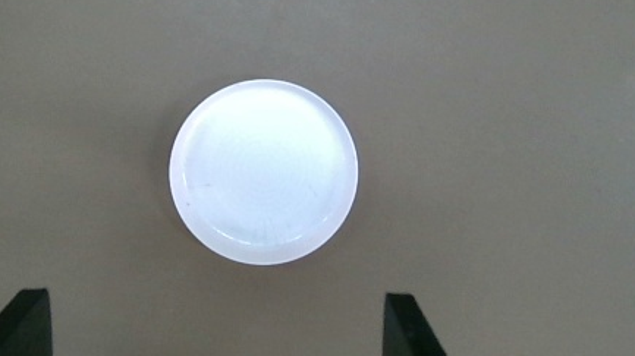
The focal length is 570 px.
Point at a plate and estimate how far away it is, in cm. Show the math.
Pixel: (264, 157)
Opposite edges: (197, 106), (329, 238)
Span in the image = sqrt((329 - 197)**2 + (238 - 106)**2) = 187 px
True span ~ 18.5 cm
Depth = focal length * true span / span in the image = 570 * 18.5 / 187 = 56.4 cm
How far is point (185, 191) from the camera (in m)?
0.566
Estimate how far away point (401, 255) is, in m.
0.582
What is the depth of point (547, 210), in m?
0.580
